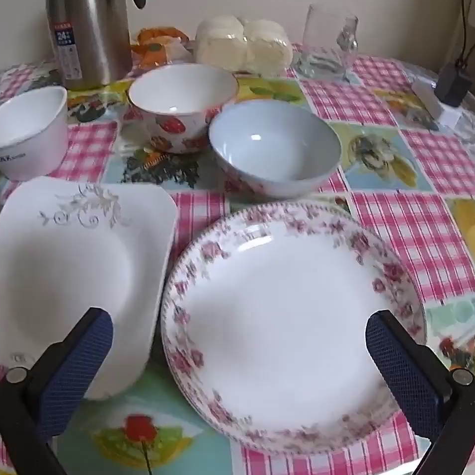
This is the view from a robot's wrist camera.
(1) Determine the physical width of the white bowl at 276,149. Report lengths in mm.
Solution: I'd estimate 116 mm.
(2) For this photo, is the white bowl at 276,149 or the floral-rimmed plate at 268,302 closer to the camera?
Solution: That would be the floral-rimmed plate.
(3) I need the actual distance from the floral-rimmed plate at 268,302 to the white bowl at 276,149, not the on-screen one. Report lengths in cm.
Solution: About 15.3 cm apart.
